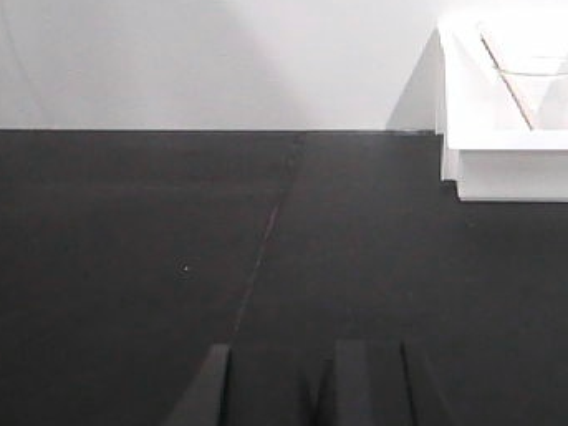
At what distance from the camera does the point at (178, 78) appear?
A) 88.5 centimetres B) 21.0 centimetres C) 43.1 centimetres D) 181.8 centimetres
A
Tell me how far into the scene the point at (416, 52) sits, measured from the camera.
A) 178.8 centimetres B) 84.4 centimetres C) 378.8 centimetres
B
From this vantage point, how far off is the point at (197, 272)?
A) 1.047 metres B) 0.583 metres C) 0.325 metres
B
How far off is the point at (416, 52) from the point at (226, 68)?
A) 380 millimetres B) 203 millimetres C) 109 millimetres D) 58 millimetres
B
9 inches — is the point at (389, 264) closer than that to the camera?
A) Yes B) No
B
